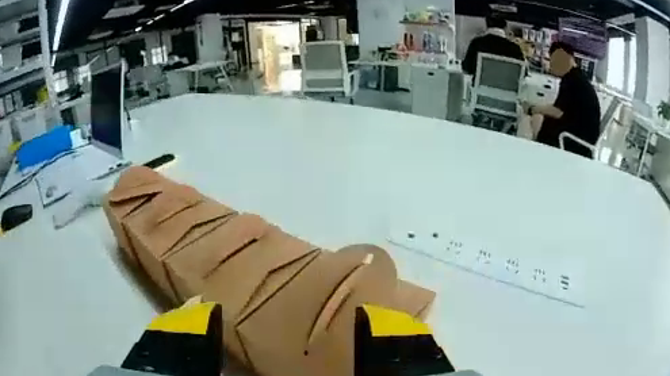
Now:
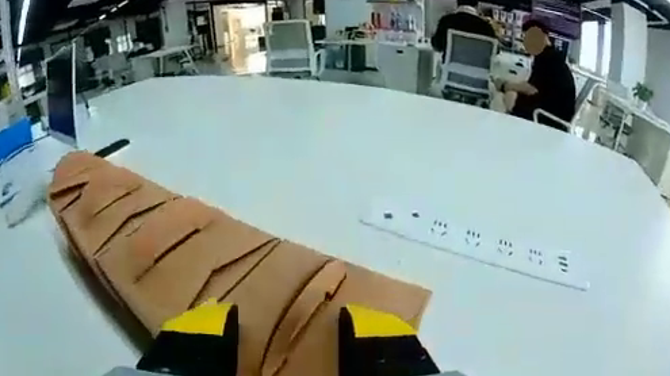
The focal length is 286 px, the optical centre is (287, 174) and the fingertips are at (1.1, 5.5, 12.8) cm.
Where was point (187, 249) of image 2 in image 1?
[246, 254]
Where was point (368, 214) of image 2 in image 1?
[393, 233]
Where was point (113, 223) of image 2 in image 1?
[177, 231]
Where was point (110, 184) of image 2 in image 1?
[173, 197]
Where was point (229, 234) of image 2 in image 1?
[280, 244]
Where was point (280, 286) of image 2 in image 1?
[322, 284]
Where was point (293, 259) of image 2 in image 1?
[330, 265]
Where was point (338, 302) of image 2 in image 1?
[354, 301]
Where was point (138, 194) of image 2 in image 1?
[199, 207]
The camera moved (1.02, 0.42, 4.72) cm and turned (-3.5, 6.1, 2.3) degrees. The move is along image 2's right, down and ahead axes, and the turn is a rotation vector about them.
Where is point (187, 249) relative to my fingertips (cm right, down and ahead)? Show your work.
In image 1: (246, 254)
Lens distortion: too large to triangulate
Depth ≈ 16.3 cm
Right of the camera ≈ -6.1 cm
Down from the camera ≈ 4.6 cm
Offset = (right, down, depth) - fingertips = (-6.1, 4.6, 16.3) - (1.1, 5.5, 12.8) = (-7.2, -0.9, 3.5) cm
Would the fingertips close on that exact spot? no
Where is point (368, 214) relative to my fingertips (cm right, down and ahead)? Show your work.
In image 1: (393, 233)
Lens distortion: small
Corrected for the turn = (393, 233) rotated by (3.5, -6.1, -2.3) degrees = (361, 210)
Parallax in x = 361 - 368 = -7 px, too small to triangulate
Depth ≈ 31.5 cm
Right of the camera ≈ 9.2 cm
Down from the camera ≈ 4.6 cm
Offset = (right, down, depth) - fingertips = (9.2, 4.6, 31.5) - (1.1, 5.5, 12.8) = (8.1, -0.9, 18.7) cm
Would the fingertips close on that exact spot? no
